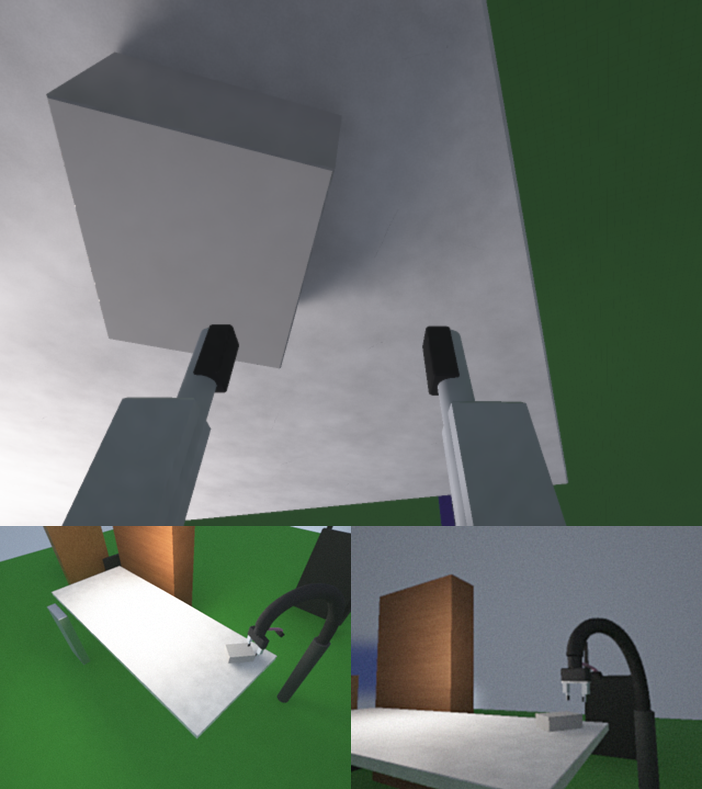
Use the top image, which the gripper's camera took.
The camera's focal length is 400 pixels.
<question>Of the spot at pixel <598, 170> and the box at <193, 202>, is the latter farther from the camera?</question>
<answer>No</answer>
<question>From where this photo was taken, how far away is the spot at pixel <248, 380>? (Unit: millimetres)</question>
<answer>I'd say 350 millimetres.</answer>
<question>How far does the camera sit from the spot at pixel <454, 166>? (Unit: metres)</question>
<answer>0.20 metres from the camera.</answer>
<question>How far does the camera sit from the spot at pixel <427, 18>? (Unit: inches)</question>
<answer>6 inches from the camera.</answer>
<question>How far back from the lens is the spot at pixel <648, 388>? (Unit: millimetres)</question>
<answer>Maybe 1483 millimetres.</answer>
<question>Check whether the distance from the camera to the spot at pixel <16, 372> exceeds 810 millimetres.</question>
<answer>No</answer>
